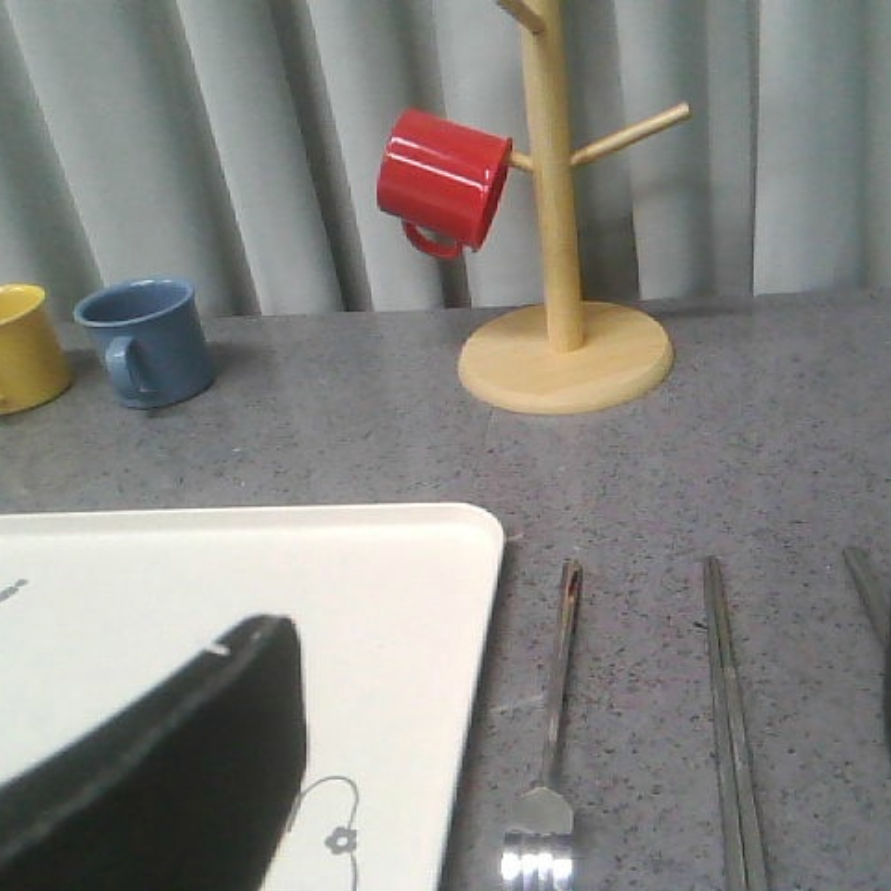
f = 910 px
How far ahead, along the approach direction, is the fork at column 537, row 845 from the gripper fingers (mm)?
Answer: 157 mm in the pointing direction.
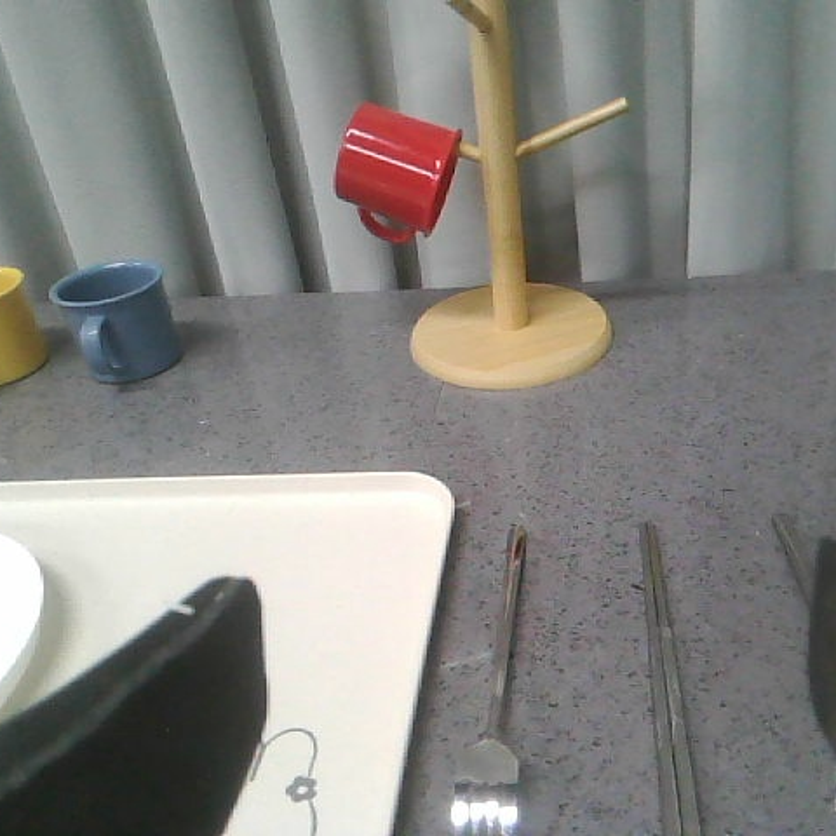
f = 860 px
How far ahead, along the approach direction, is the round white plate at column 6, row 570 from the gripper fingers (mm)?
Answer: 275 mm in the pointing direction.
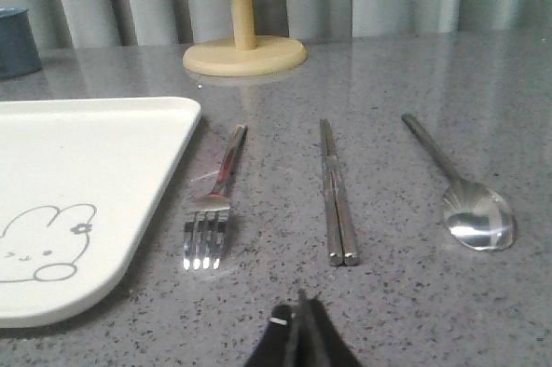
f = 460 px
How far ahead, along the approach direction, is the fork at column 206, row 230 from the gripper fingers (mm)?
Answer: 125 mm in the pointing direction.
